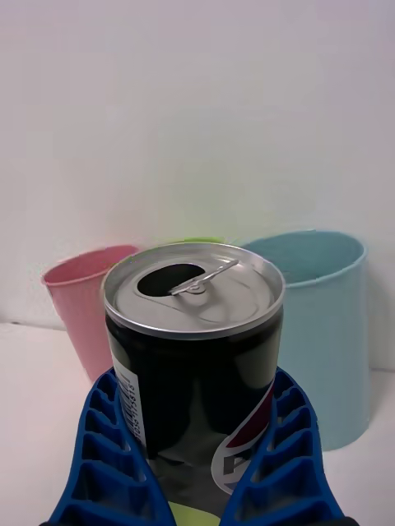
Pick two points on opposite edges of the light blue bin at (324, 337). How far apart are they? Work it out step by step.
Real span ≈ 25.2 cm
Opposite edges: (300, 231), (360, 434)
Span in the image = √((360 − 300)² + (434 − 231)²) = 212 px
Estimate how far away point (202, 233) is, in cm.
51.4
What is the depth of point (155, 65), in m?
0.439
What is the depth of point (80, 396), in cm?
56.5
